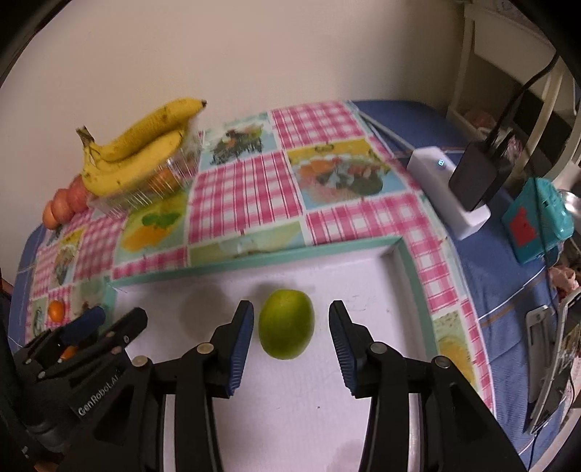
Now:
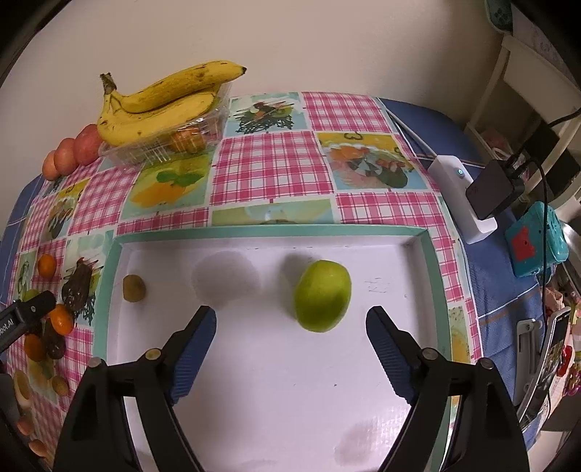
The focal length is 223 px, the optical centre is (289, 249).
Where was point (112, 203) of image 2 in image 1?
[106, 249]
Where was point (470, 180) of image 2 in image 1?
[452, 170]
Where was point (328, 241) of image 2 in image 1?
[298, 266]
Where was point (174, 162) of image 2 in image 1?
[155, 203]
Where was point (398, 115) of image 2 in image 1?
[371, 115]
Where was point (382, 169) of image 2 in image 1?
[354, 177]
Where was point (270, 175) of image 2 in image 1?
[240, 205]
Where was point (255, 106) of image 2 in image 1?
[227, 134]
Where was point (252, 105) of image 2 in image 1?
[224, 134]
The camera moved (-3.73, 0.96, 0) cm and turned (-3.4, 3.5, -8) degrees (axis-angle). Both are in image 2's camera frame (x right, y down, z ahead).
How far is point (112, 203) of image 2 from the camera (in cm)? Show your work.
Same point in image 1: (106, 249)
Lens distortion: too large to triangulate
Estimated depth ≈ 21.5 cm
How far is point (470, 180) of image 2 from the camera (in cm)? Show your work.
Same point in image 1: (452, 170)
Lens distortion: too large to triangulate
Estimated depth ≈ 20.0 cm
